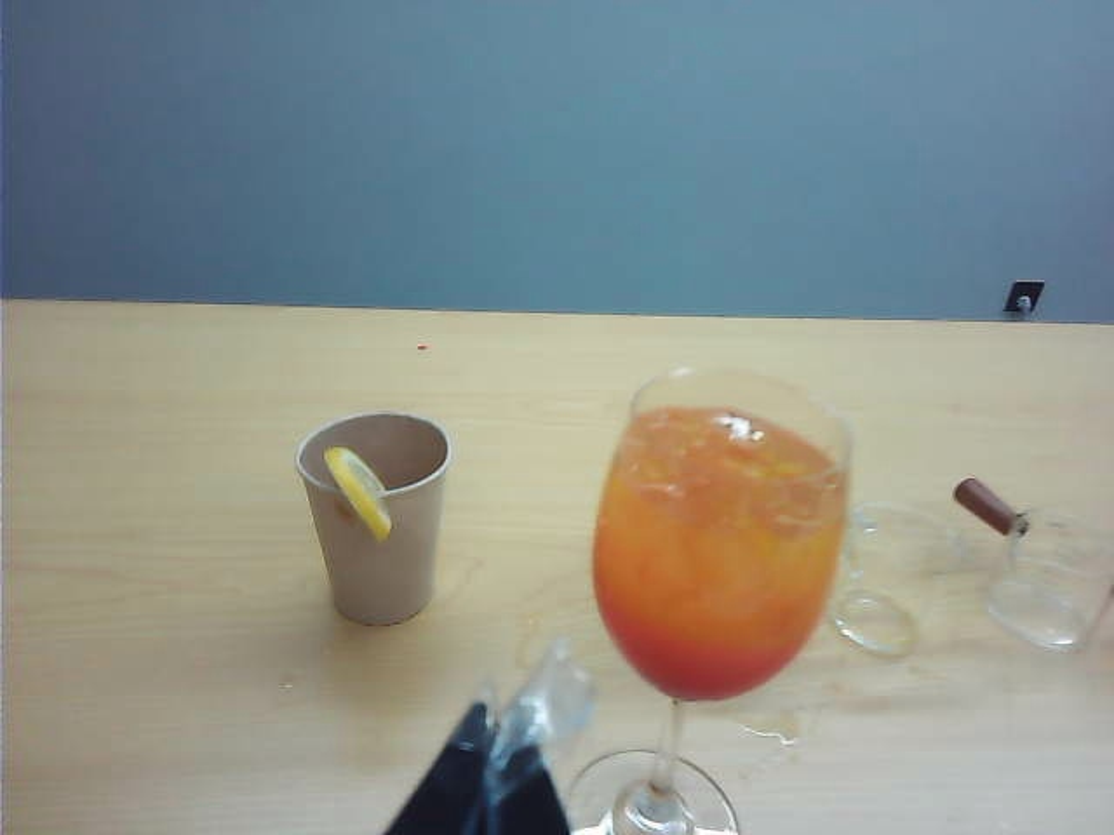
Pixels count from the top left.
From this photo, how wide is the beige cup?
Somewhere near 6.0 centimetres.
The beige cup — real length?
Estimated 10.9 centimetres.
